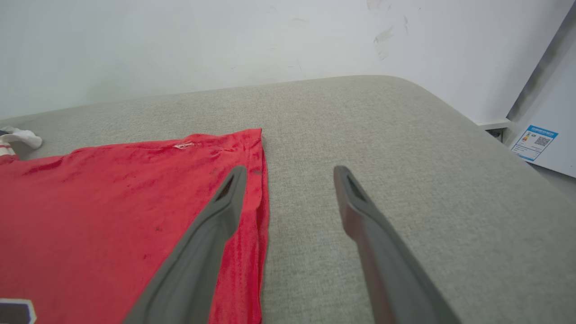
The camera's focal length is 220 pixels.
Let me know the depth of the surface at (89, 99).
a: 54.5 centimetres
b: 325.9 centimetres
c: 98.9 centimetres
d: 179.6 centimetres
a
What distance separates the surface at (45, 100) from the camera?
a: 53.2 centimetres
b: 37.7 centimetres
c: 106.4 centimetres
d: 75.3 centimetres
a
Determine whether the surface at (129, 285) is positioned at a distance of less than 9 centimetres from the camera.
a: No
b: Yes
a
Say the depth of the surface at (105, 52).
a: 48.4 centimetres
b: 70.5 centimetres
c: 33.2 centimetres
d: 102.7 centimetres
a
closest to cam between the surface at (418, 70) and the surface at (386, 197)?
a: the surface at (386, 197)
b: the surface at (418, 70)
a
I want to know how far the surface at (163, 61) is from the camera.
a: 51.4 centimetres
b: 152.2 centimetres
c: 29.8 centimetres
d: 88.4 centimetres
a
